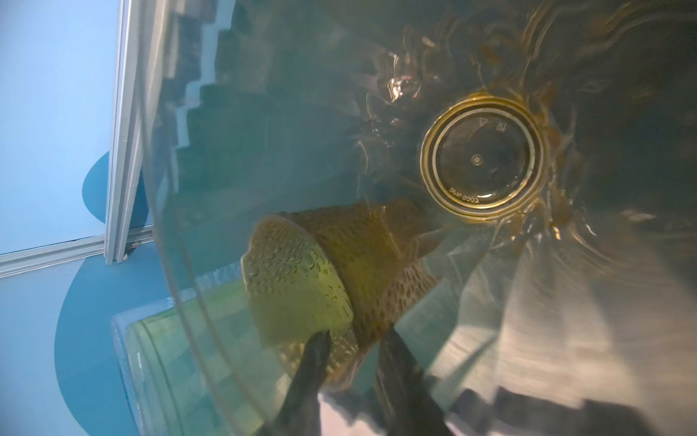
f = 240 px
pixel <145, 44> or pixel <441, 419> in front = pixel <441, 419>
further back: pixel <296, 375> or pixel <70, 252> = pixel <70, 252>
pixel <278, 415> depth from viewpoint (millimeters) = 59
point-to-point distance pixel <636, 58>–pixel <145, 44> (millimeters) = 351
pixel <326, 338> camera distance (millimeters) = 85
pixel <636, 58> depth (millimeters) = 98
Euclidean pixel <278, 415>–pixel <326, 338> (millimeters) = 27
